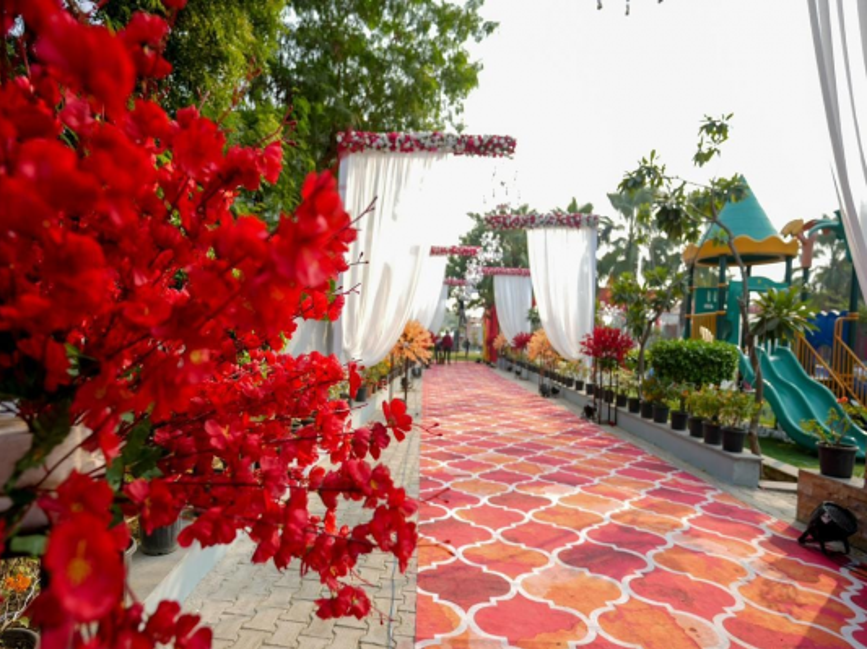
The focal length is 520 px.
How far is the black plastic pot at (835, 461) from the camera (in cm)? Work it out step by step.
Endpoints: (818, 459), (855, 459)
Real size ≈ 25.2 cm
Apparent size = 855 - 818 = 37 px
Distance = focal length · real size / apparent size = 520 · 25.2 / 37 = 354.2 cm
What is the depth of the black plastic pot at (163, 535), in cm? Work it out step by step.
Endpoints: (140, 544), (180, 529)
Real size ≈ 20.1 cm
Apparent size = √((180 - 140)² + (544 - 529)²) = 43 px
Distance = focal length · real size / apparent size = 520 · 20.1 / 43 = 243.1 cm
